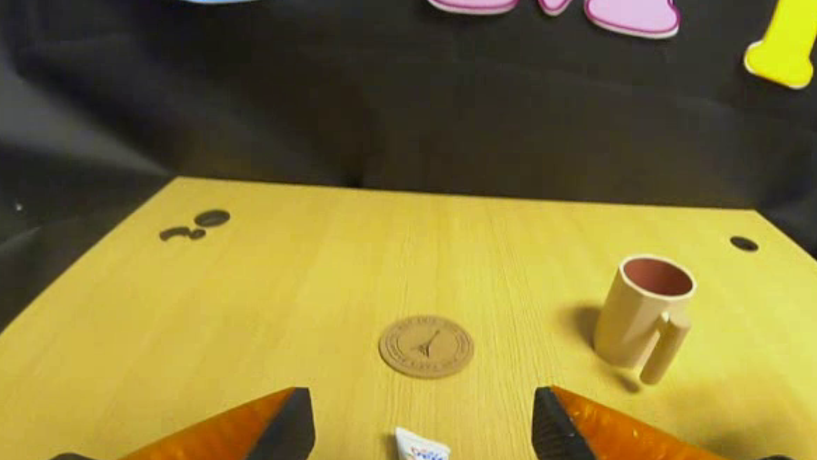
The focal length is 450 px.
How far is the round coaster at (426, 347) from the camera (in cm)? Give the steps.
Real span ≈ 9.0 cm
Opposite edges: (379, 347), (474, 347)
Span in pixels = 474 − 379 = 95 px
Distance from the camera = focal length × real span / span in pixels = 450 × 9.0 / 95 = 42.6 cm
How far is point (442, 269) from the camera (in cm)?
51.6
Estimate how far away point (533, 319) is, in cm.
44.7
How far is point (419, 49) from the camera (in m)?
0.547
